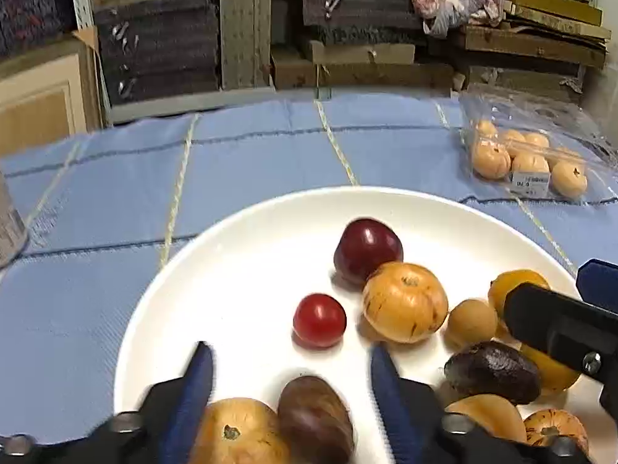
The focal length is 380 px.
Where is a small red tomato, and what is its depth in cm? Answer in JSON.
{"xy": [319, 320], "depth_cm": 18.7}
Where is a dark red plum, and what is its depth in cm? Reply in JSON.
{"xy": [367, 250], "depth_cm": 20.8}
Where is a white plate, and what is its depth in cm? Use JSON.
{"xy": [180, 328], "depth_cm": 19.1}
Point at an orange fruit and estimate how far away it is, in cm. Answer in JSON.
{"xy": [239, 450], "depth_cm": 12.5}
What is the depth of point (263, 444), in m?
0.13
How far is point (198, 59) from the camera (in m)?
1.08
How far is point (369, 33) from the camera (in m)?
1.06
